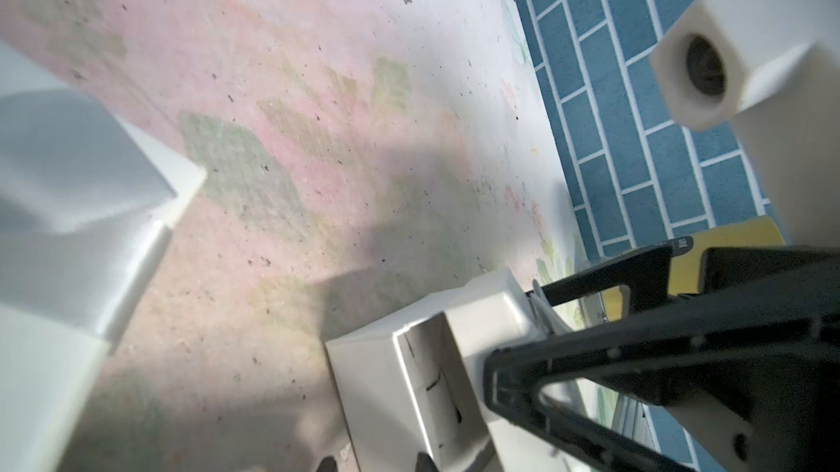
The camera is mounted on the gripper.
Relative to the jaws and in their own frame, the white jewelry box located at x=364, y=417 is four millimetres left, zero millimetres up and fourteen millimetres forward.
